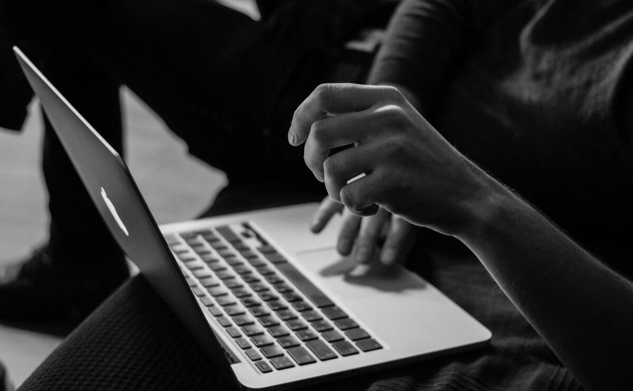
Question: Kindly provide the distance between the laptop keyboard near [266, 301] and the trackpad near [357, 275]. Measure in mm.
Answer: approx. 96 mm

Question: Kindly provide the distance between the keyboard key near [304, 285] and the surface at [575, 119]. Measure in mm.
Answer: approx. 263 mm

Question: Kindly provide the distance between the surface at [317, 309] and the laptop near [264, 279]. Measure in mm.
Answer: approx. 64 mm

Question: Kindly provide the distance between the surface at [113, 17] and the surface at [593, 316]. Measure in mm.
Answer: approx. 619 mm

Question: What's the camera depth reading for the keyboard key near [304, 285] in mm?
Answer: approx. 858 mm

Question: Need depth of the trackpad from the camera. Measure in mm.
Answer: approx. 890 mm

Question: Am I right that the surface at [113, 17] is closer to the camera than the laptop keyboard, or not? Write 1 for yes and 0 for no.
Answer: 0

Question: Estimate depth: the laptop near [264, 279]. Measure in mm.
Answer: approx. 863 mm

